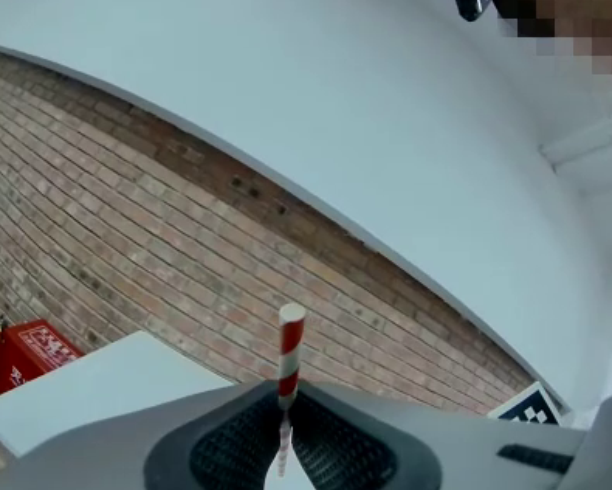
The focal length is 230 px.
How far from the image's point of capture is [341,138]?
812mm

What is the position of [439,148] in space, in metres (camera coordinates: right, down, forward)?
(0.579, -0.425, 0.930)

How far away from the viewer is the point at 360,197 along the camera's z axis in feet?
2.624

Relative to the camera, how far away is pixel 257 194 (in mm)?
865

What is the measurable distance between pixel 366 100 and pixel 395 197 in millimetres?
416

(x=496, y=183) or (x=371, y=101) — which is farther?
(x=496, y=183)

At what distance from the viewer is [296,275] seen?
2.817ft

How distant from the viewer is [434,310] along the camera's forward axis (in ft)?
3.288

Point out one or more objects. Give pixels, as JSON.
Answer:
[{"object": "striped straw", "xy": [288, 352]}]

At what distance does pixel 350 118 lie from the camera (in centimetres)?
83.5

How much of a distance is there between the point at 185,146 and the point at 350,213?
0.677 m

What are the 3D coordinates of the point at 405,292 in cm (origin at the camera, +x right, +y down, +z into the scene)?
(43.2, 19.9, 97.0)

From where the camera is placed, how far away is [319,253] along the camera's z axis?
0.895 metres

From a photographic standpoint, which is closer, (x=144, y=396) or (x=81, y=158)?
(x=144, y=396)

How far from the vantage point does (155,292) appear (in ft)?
2.351

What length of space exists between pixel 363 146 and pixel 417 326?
786 millimetres

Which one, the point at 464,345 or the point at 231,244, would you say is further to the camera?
the point at 464,345

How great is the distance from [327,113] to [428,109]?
0.515 metres
